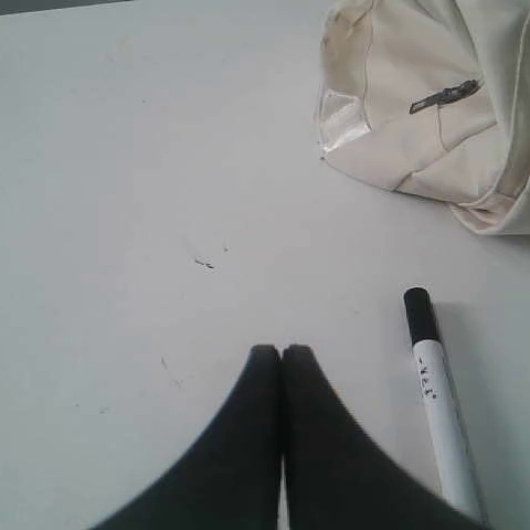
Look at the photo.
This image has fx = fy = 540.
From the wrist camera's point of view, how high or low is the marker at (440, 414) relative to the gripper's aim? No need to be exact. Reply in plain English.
70 mm down.
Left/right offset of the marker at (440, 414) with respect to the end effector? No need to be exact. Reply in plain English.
Estimate: 65 mm to the right.
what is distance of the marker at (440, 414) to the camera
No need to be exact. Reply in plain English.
219 mm from the camera.
